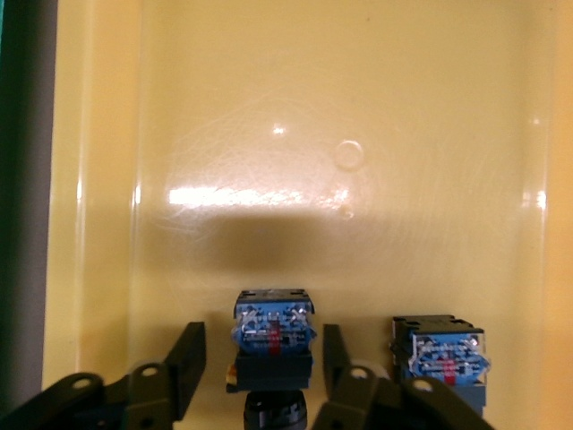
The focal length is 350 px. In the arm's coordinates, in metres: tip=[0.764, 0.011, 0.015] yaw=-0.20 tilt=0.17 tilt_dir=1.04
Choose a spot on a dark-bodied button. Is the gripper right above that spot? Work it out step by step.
Dark-bodied button: pixel (274, 336)
Going straight down, the gripper lands at: (265, 342)
Offset right in the picture ~ 0.004 m
Offset up in the picture ~ 0.008 m
Picture right, in the arm's axes = (cos(yaw), sin(yaw)) = (cos(-0.20), sin(-0.20)) = (0.980, -0.199)
Picture up, in the arm's axes = (-sin(yaw), cos(yaw)) = (0.199, 0.980)
Move = offset right * picture right + offset up * picture up = 0.004 * (0.980, -0.199) + 0.008 * (0.199, 0.980) = (0.006, 0.007) m
New position = tip + move = (0.764, 0.011) + (0.006, 0.007) = (0.770, 0.018) m
Distance to move = sqrt(0.006**2 + 0.007**2) = 0.009 m
Lined up (within 0.02 m)? 0.009 < 0.02, so yes
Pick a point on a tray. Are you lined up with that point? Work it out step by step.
Tray: pixel (269, 134)
Going straight down, the gripper lands at: (265, 342)
Offset right in the picture ~ 0.003 m
Offset up in the picture ~ 0.103 m
Picture right, in the arm's axes = (cos(yaw), sin(yaw)) = (cos(-0.20), sin(-0.20)) = (0.980, -0.199)
Picture up, in the arm's axes = (-sin(yaw), cos(yaw)) = (0.199, 0.980)
Move = offset right * picture right + offset up * picture up = 0.003 * (0.980, -0.199) + 0.103 * (0.199, 0.980) = (0.023, 0.100) m
New position = tip + move = (0.764, 0.011) + (0.023, 0.100) = (0.787, 0.111) m
Distance to move = sqrt(0.023**2 + 0.100**2) = 0.103 m
Lined up (within 0.02 m)? 0.103 >= 0.02, so no
